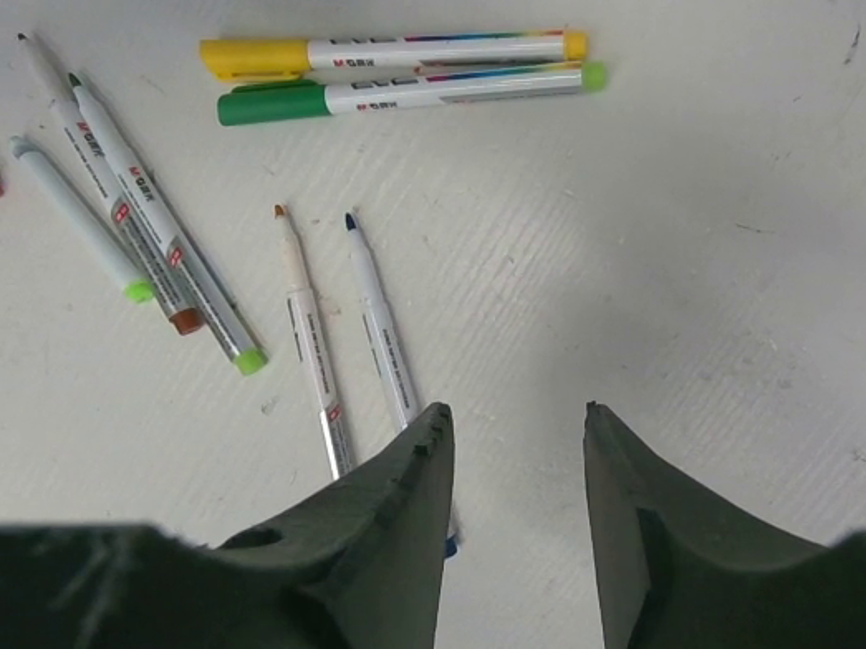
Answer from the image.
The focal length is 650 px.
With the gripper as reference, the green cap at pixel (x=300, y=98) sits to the left.
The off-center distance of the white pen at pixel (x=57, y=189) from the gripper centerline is 18.2 cm left.
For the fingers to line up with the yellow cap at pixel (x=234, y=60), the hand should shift 10.5 cm left.
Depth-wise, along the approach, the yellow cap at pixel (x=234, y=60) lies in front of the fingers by 14.5 cm.
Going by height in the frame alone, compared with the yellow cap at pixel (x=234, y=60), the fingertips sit lower.
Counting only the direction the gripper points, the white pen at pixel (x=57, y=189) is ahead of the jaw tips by 12.3 cm.
